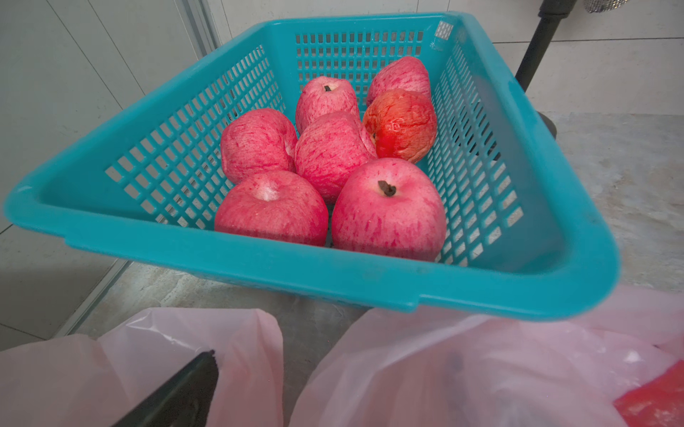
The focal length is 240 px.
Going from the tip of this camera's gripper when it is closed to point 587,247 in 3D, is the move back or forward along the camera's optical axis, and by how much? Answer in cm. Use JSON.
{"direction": "back", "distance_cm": 2.0}

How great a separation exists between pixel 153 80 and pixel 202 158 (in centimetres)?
17.5

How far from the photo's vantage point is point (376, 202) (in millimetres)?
139

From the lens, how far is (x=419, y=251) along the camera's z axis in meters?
0.139

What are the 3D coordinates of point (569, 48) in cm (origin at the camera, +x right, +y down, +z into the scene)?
(29.4, -20.3, 29.8)

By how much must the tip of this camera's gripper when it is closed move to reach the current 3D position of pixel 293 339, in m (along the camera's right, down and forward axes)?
(-0.027, 0.025, 0.069)

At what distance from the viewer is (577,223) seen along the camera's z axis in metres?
0.081

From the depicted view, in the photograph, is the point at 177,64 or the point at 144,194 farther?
the point at 177,64

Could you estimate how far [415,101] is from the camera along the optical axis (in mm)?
217

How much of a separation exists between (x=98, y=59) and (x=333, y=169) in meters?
0.276

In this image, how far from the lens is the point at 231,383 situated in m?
0.121

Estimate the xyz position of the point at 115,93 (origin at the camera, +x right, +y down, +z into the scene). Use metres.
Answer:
(-0.242, -0.135, 0.266)

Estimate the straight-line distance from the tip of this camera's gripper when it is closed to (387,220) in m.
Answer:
0.072

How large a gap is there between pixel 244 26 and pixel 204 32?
0.198 ft

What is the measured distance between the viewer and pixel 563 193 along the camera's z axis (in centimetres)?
8.9

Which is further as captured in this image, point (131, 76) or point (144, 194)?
point (131, 76)

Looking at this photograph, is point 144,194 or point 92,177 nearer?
point 92,177

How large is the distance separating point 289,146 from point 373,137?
0.269ft

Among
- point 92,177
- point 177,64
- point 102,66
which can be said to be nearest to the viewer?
point 92,177

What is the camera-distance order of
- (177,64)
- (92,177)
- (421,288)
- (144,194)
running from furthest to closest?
(177,64) → (144,194) → (92,177) → (421,288)

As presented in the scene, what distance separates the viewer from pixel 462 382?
7.8 cm

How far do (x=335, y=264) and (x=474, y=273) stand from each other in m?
0.043

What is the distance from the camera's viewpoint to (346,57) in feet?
1.043

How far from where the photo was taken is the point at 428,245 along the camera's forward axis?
0.140 m

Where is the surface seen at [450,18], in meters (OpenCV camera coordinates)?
(0.132, -0.214, 0.267)

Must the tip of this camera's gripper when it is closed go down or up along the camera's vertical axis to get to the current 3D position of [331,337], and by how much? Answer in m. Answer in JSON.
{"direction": "down", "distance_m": 0.023}

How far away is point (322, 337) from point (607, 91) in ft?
1.523
